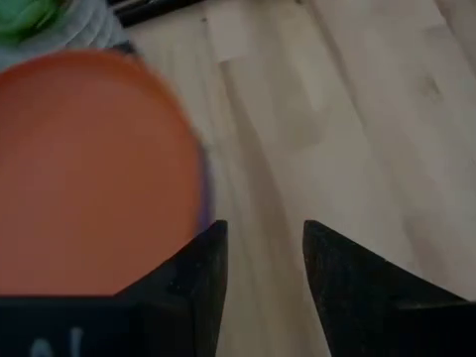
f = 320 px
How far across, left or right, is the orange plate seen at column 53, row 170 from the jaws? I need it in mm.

Left: 140 mm.

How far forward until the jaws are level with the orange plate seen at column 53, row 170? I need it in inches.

4.4 in.

